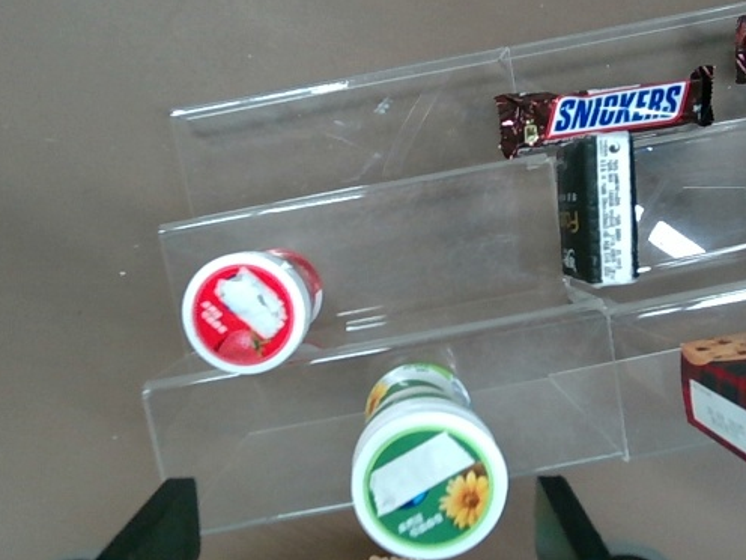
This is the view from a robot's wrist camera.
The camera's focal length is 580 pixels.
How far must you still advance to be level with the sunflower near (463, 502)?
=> 4.3 cm
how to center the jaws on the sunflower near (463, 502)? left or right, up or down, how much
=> right 3.0 cm, down 2.8 cm
